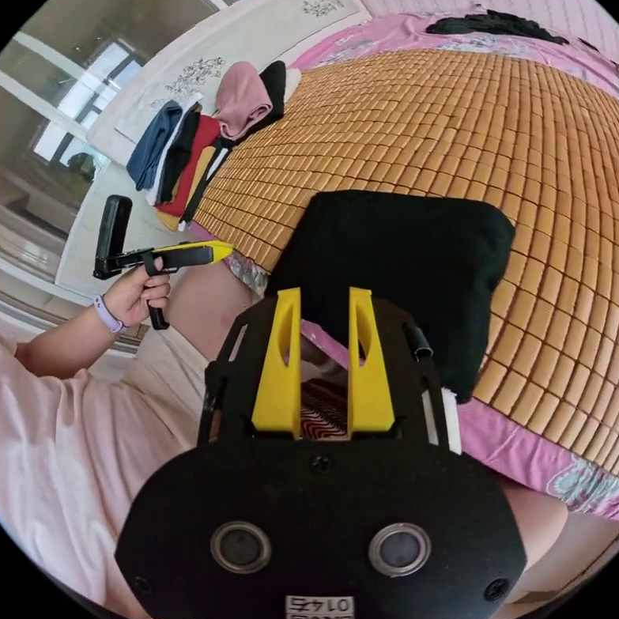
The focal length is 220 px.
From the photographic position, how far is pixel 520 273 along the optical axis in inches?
8.46

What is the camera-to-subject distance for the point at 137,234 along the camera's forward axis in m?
0.954

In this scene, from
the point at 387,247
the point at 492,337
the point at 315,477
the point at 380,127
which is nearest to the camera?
the point at 315,477

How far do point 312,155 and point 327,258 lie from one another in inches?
13.80

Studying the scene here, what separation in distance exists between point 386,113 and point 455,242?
454 millimetres

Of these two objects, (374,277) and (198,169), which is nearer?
(374,277)

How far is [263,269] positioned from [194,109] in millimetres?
765

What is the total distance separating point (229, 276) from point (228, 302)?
8.6 cm

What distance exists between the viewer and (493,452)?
19.6 cm

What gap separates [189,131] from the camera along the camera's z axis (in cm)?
60.8

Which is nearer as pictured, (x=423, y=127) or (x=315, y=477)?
(x=315, y=477)

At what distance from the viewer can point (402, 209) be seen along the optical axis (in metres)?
0.307

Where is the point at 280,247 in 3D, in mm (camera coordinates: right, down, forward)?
(-65, -133, 465)

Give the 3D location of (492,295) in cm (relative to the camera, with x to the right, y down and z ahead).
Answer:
(24.4, -1.4, 23.4)

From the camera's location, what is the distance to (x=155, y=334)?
446 mm

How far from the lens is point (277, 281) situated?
417mm

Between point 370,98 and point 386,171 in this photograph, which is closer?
point 386,171

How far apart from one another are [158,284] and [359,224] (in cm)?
33.1

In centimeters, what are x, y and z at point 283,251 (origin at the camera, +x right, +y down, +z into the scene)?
(-5.3, -11.5, 43.3)

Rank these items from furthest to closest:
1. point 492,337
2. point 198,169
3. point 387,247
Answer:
point 198,169 → point 387,247 → point 492,337

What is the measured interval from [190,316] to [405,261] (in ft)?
1.555

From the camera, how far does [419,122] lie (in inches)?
14.04

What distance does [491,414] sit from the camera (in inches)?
8.06
